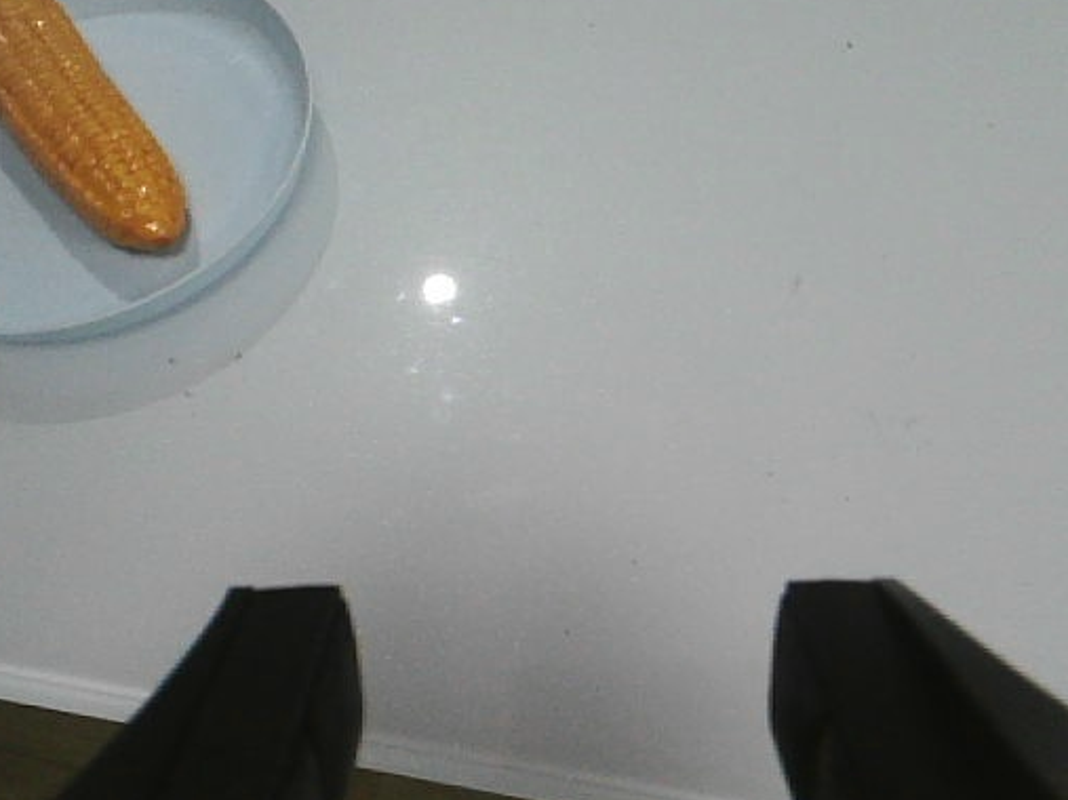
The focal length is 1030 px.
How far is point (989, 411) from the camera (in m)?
0.345
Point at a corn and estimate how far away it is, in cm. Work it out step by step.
Position in the image: (28, 64)
Edge pixels: (28, 154), (117, 91)
Span in pixels = √((117 − 28)² + (154 − 91)²) = 109 px
Actual span ≈ 3.9 cm
Distance = focal length × actual span / span in pixels = 1030 × 3.9 / 109 = 36.9 cm
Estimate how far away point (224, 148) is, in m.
0.413
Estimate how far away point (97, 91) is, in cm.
38.3
